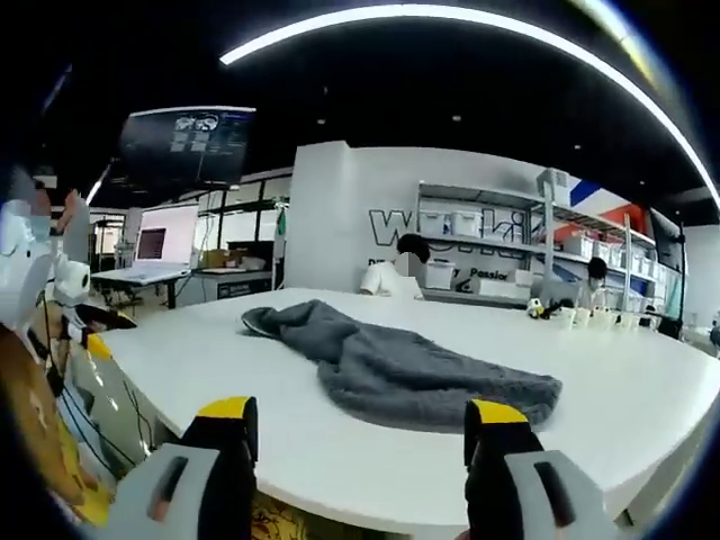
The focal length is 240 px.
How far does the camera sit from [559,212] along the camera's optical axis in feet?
8.28

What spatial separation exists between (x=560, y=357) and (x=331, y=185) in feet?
11.33

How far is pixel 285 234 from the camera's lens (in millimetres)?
3178

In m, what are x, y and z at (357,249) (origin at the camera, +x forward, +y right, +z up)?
(3.523, -0.086, 0.571)

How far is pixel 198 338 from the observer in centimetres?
44.0

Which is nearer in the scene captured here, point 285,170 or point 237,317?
point 237,317

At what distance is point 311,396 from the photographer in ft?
0.98

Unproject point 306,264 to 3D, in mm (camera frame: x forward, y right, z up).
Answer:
(3402, -827, 328)

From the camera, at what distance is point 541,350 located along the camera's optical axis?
484 millimetres

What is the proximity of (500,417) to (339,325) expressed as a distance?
419 millimetres

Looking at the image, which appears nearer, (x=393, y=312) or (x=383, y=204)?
(x=393, y=312)

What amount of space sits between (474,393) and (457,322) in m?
0.54

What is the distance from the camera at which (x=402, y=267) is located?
1754mm

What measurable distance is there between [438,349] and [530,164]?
440.0 centimetres

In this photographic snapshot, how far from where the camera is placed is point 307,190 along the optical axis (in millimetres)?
3322

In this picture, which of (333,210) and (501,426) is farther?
(333,210)

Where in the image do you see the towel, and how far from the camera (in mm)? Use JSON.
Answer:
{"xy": [394, 366], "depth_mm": 342}

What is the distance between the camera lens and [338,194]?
3.27m
